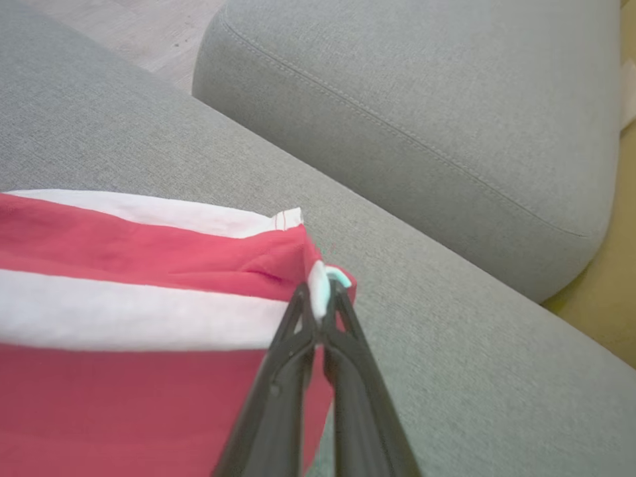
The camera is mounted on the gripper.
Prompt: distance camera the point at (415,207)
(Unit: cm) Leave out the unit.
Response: 38.2

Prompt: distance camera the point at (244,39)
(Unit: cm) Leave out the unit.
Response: 38.0

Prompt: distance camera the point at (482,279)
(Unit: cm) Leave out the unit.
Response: 26.3

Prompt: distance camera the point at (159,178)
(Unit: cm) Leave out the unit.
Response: 21.5

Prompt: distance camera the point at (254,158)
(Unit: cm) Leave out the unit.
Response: 25.8

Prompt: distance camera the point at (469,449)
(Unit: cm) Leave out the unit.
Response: 17.4

